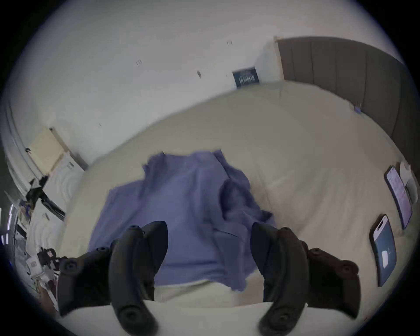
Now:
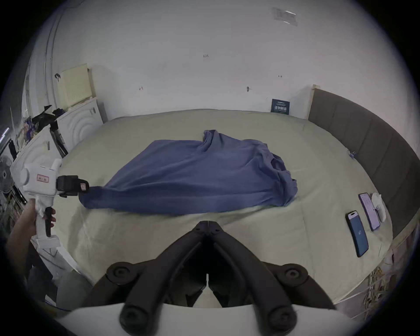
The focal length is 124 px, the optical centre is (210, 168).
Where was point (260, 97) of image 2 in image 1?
[218, 77]
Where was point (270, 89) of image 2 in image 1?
[225, 62]
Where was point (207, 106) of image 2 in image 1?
[164, 113]
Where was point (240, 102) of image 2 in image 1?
[198, 92]
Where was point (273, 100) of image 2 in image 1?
[234, 74]
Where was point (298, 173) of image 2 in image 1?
[278, 194]
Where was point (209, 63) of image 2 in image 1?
[145, 68]
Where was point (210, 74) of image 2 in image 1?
[152, 79]
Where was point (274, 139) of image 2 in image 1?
[237, 132]
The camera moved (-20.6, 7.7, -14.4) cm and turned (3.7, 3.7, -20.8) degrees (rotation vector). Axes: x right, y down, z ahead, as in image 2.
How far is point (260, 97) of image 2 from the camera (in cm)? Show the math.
Same point in image 1: (218, 77)
Lens distortion: too large to triangulate
Estimated depth ~ 87.9 cm
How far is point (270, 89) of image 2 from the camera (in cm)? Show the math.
Same point in image 1: (225, 62)
Lens distortion: too large to triangulate
Estimated depth ~ 81.7 cm
